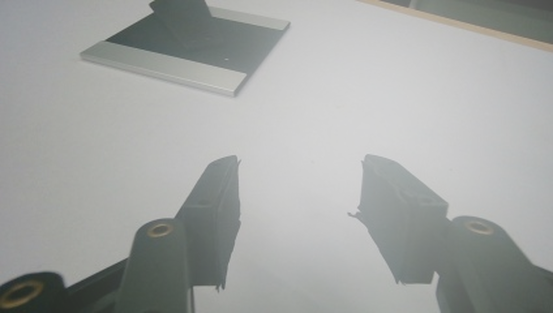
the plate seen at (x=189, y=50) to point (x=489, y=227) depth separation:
21.1 cm.
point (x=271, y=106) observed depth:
23.3 cm.
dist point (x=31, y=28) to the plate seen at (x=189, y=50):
17.2 cm.
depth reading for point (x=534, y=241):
16.6 cm.
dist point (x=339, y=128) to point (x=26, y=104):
23.9 cm.
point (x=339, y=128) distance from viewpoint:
22.0 cm.
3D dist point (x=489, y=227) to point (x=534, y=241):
14.8 cm.
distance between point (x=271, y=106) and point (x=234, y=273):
13.7 cm.
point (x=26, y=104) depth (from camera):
21.3 cm.
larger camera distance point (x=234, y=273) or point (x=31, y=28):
Point (x=31, y=28).
